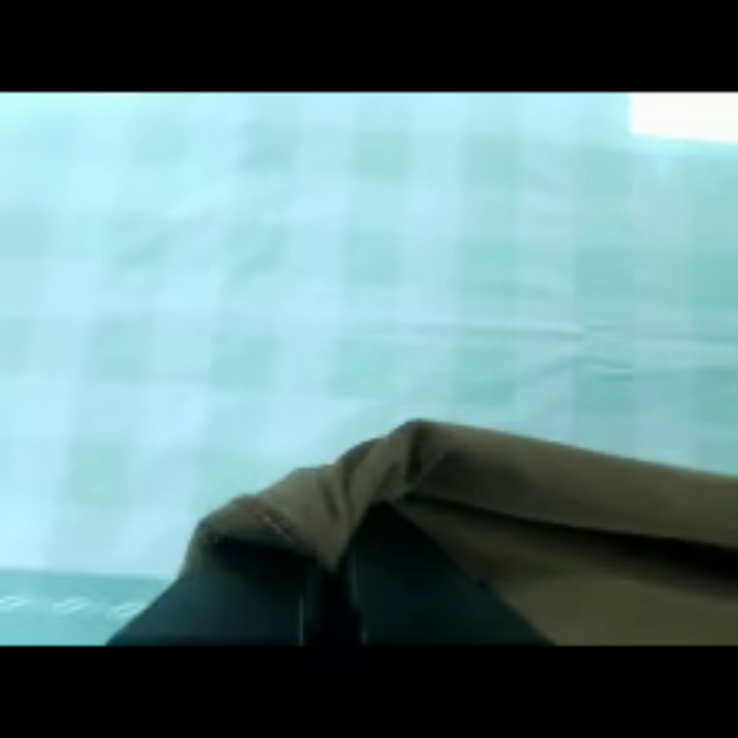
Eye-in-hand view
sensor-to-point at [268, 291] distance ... 0.514 meters
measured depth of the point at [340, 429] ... 0.495 meters
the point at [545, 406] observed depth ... 0.500 meters
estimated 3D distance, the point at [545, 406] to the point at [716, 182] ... 0.200 meters
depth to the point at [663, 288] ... 0.520 meters
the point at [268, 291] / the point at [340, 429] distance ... 0.102 meters
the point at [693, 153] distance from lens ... 0.542 meters
